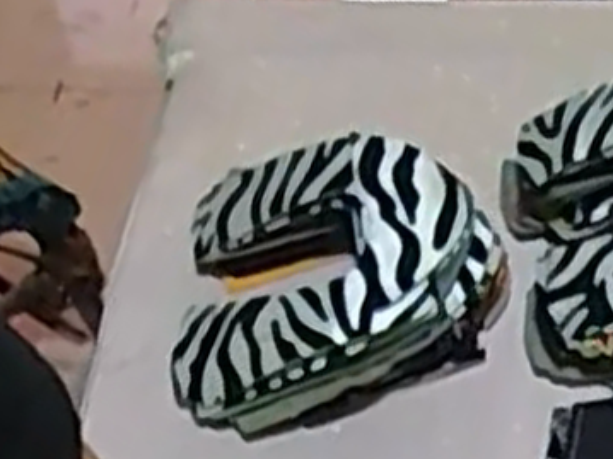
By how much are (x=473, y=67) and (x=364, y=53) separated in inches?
2.75

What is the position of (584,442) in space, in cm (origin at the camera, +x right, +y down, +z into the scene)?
(12.8, 9.8, 61.7)

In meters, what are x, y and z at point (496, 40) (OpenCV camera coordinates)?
(0.120, -0.120, 0.861)

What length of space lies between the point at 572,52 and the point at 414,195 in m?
0.218

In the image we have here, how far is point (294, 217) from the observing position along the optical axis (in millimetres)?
715

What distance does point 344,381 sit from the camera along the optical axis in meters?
0.645

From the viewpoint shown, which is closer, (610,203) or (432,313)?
(432,313)

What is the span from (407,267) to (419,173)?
0.171 ft

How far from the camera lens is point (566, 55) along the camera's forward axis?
2.760 feet

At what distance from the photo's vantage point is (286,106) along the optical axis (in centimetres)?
84.6

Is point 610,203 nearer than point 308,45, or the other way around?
point 610,203

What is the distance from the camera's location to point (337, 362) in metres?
0.640

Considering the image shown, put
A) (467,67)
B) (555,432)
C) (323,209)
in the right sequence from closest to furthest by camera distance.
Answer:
(555,432) < (323,209) < (467,67)

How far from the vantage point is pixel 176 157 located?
2.703 feet

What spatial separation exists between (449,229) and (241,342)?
11.8 cm

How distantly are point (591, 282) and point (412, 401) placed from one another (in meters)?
0.106

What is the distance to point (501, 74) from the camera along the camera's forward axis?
2.761ft

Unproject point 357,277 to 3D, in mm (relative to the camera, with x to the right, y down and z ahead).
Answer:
(25, 23, 649)

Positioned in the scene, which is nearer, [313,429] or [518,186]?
[313,429]

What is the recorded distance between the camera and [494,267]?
69.1 centimetres

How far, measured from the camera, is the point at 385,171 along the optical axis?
69.9cm

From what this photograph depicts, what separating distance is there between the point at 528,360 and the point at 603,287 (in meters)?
0.059

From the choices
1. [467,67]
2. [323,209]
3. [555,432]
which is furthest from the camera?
[467,67]
